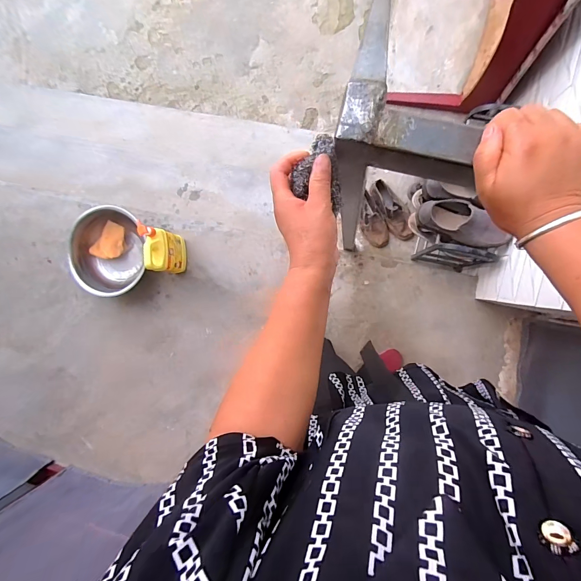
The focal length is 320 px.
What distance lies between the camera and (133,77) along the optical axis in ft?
6.64

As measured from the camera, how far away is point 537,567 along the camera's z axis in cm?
13.1

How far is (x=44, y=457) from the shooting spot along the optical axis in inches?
54.71

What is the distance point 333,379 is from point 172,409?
107.7 cm

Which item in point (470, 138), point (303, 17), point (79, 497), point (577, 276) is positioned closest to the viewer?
point (577, 276)

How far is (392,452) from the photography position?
7.59 inches

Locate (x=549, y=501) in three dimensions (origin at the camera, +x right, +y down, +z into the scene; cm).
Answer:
(12.3, 10.0, 14.7)

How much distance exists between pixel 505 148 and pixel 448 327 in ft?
3.12

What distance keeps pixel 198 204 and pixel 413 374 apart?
1.30 m

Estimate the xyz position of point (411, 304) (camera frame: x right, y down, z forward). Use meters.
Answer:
(0.435, 0.053, 1.137)

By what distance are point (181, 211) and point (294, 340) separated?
1395mm

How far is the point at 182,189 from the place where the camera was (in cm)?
153.1

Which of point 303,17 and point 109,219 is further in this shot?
point 303,17

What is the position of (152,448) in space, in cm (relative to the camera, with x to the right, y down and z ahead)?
(-57.5, 66.0, 133.0)

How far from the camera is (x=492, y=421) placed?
21.7 cm

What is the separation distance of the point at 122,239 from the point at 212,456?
127.2cm

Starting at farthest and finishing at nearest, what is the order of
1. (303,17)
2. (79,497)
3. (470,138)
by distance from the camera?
(303,17), (79,497), (470,138)

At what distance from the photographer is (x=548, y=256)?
25.7 cm

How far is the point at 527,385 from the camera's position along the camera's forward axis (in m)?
1.06

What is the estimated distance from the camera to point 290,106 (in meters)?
1.81

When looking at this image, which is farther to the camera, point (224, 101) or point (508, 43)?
point (224, 101)

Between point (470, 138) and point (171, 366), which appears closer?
point (470, 138)

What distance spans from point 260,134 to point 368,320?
1.11 m
